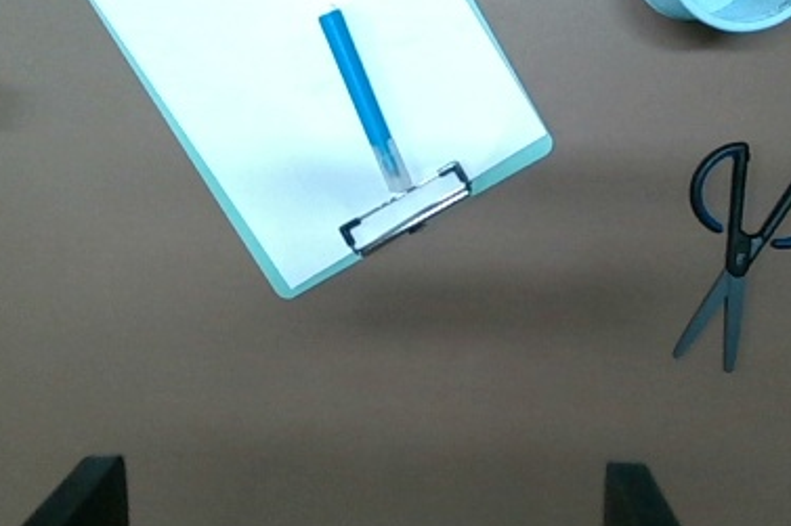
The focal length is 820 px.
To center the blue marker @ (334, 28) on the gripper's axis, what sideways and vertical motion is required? left 0.046 m and up 0.120 m
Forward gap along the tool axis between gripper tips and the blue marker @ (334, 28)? 0.382 m
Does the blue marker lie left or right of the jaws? left
